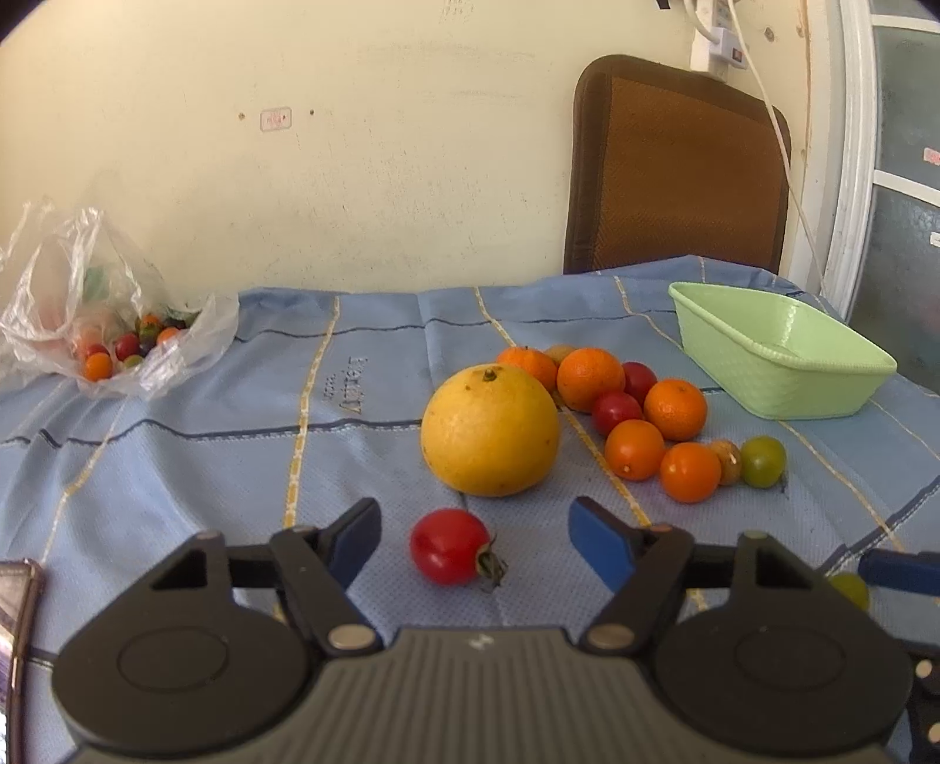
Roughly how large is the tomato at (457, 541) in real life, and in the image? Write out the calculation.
Physical span ~ 2.8 cm
Opposite edges: (457, 508), (457, 585)
Span in pixels = 585 - 508 = 77 px
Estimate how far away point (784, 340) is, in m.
0.367
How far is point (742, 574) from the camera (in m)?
0.071
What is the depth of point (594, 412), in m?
0.236
